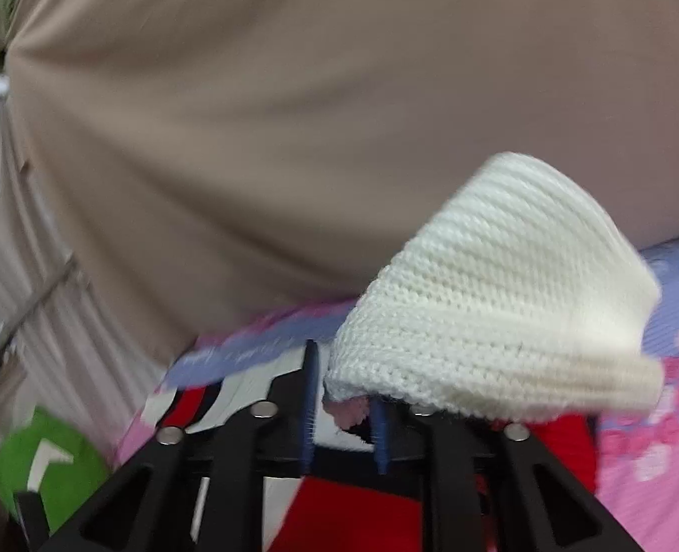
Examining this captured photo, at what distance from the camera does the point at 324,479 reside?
0.292 meters

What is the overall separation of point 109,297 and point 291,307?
519mm

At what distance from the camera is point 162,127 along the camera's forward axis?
1.073ft

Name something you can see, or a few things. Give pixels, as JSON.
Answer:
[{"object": "white cuff", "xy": [498, 298]}]

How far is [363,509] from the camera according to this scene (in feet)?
0.777

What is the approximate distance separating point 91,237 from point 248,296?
43.4cm

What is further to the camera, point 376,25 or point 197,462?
point 376,25

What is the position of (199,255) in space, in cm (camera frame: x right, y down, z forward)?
(-27.0, -3.9, 55.3)

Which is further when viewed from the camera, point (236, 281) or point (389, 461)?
point (236, 281)

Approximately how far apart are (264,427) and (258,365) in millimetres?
537

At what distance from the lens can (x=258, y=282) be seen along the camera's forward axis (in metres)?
0.587

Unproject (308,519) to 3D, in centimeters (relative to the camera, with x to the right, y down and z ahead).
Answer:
(-3.3, 25.5, 24.9)

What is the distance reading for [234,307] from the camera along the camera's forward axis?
2.198 feet

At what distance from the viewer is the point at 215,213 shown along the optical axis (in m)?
0.437

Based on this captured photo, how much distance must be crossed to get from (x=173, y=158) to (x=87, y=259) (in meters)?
0.497

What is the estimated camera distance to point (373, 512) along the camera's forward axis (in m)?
0.229

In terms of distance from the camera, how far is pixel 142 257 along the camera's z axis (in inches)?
22.97

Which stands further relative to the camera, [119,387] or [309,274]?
[119,387]
